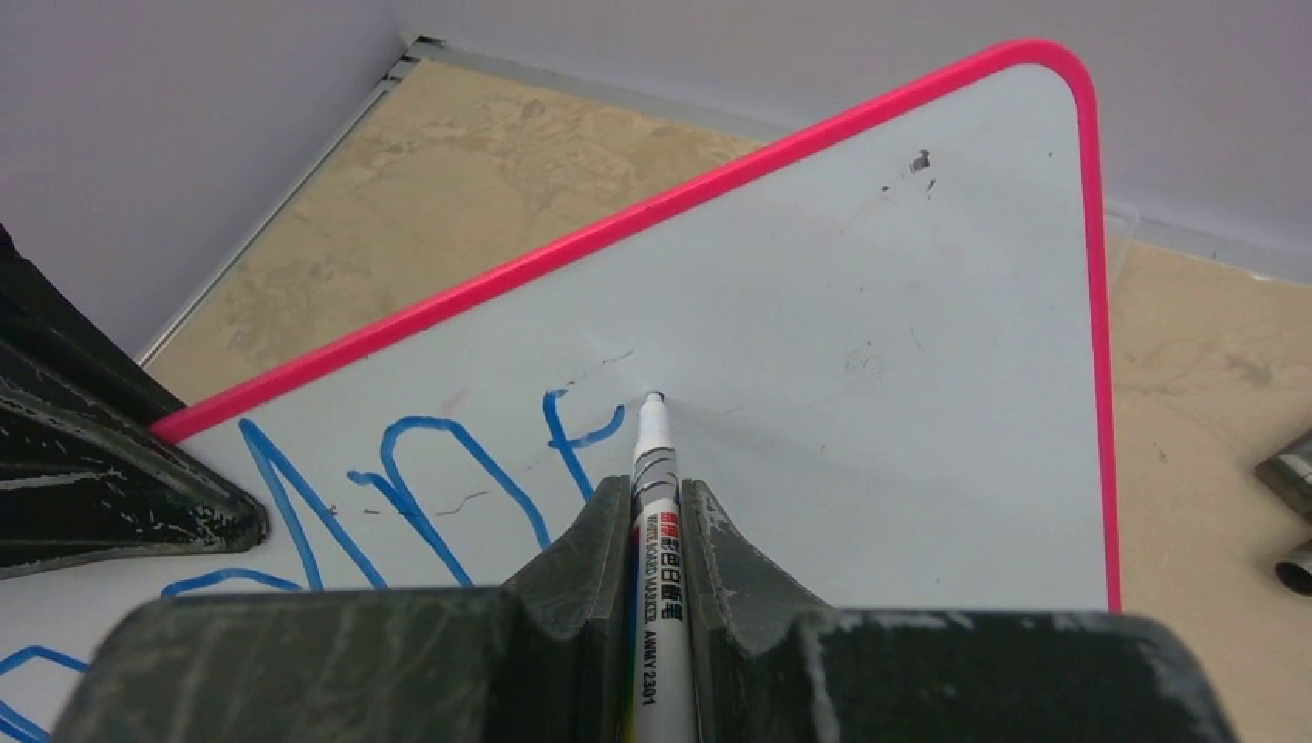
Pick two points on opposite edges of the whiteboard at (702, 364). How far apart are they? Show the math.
Real span ~ 26.5 cm
Endpoints: (159, 424), (1106, 320)
Span in the image = sqrt((1106 - 159)**2 + (424 - 320)**2) = 953 px
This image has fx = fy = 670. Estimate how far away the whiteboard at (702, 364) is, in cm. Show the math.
Distance = focal length * real span / span in the image = 670 * 26.5 / 953 = 18.6 cm
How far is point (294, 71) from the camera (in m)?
0.61
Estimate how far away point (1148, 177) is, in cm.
42.5
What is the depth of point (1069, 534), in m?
0.24
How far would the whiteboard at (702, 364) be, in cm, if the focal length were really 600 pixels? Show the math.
Distance = focal length * real span / span in the image = 600 * 26.5 / 953 = 16.7 cm
